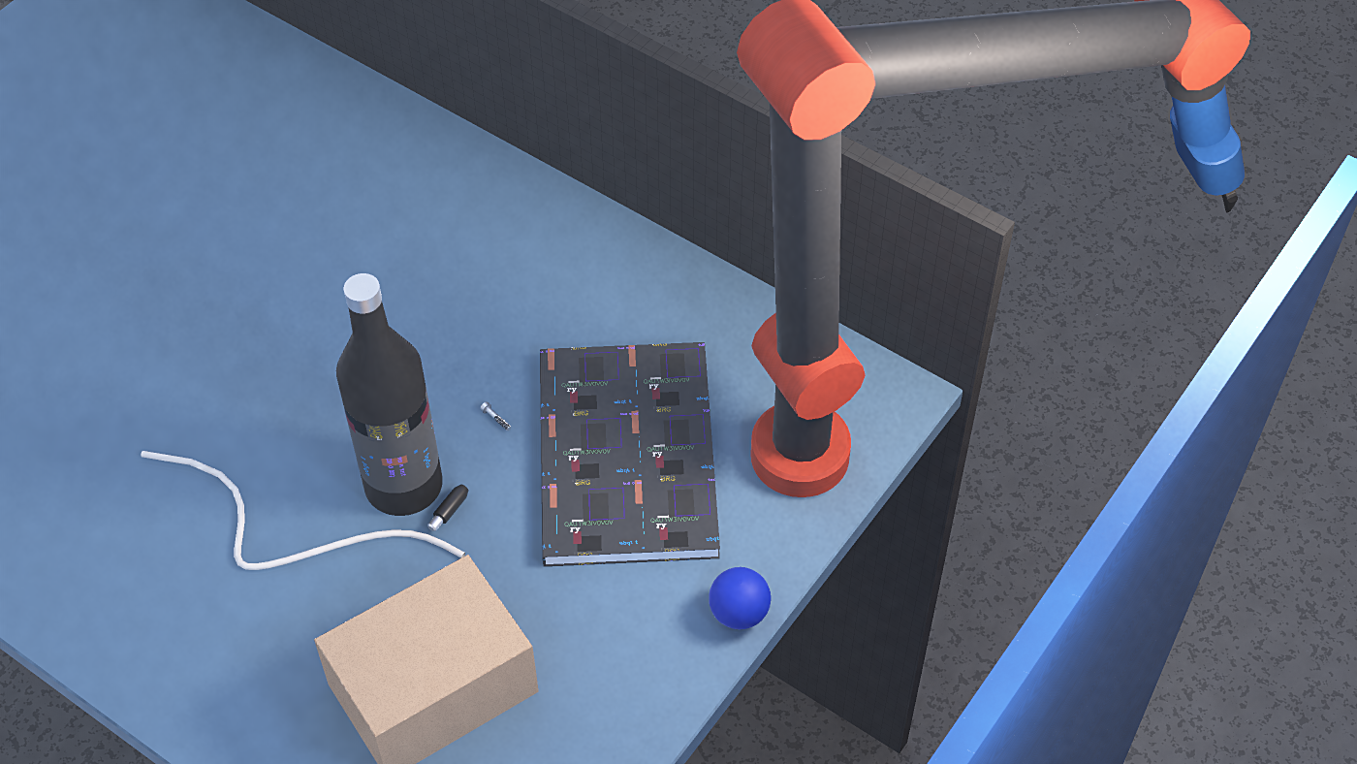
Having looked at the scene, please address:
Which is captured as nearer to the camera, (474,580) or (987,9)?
(474,580)

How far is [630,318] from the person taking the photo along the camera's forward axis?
79.16 inches

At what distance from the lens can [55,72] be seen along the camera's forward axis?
222.2 cm

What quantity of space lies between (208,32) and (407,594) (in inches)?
33.68

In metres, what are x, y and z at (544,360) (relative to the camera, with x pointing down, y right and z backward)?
(-0.022, -0.134, -1.957)

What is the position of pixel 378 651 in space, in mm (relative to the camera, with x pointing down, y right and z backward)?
(232, -259, -1688)

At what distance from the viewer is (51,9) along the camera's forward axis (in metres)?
2.28

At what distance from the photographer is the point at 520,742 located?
1731 millimetres

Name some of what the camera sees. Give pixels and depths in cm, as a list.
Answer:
- plug (448, 507): 185.8 cm
- book (626, 455): 188.9 cm

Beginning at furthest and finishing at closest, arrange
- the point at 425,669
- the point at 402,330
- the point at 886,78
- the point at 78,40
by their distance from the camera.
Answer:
the point at 78,40
the point at 402,330
the point at 425,669
the point at 886,78

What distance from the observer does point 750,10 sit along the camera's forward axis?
11.348ft

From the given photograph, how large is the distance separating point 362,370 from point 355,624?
22.1 centimetres

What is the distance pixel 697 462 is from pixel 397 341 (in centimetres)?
33.4

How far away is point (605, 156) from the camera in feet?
6.75

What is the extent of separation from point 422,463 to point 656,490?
22.4 cm

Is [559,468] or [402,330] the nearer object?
[559,468]

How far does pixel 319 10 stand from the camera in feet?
7.23

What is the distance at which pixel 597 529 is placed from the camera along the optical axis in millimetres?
1839
